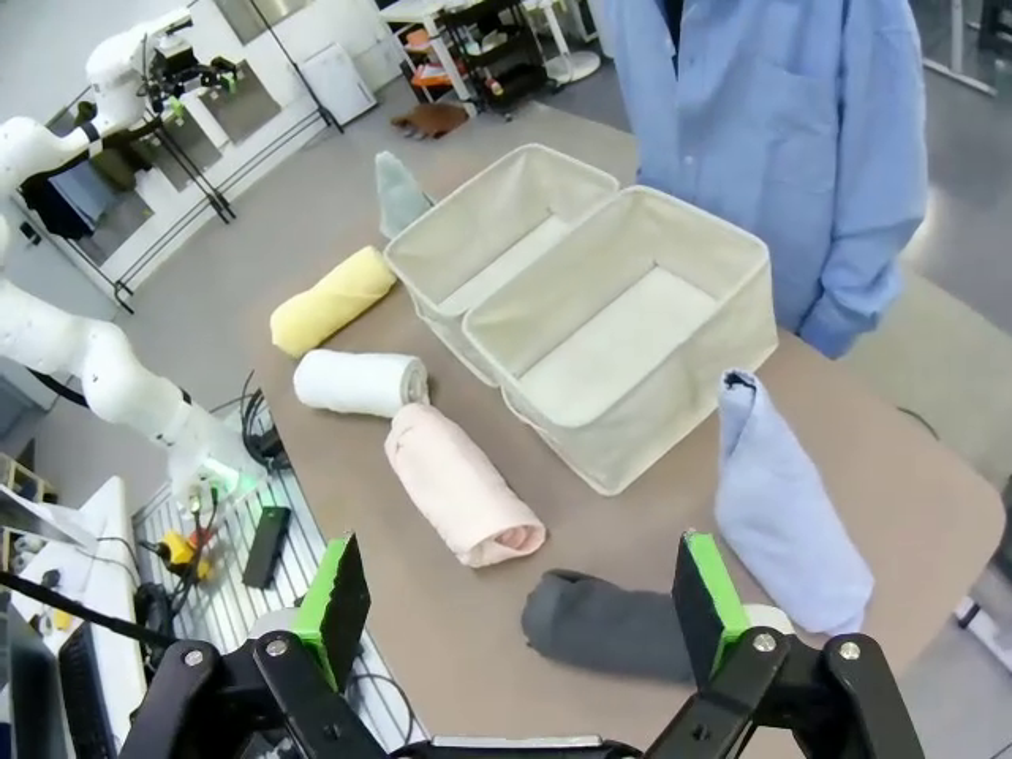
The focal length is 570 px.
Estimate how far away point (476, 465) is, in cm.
60.9
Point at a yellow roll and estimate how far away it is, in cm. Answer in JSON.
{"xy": [336, 301], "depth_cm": 89.3}
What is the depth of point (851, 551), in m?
0.428
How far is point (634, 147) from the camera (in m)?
2.432
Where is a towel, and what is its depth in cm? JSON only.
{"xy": [451, 481], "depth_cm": 59.8}
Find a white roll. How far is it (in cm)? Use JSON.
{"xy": [345, 383], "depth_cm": 75.3}
